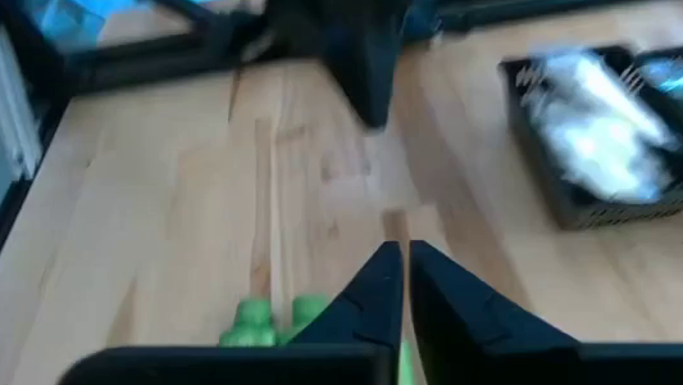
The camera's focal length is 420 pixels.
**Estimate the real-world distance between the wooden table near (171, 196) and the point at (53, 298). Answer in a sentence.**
My estimate is 111 mm.

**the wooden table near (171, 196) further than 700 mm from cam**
nope

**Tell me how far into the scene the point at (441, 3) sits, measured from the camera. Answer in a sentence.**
The camera is 474 mm from the point at (441, 3).

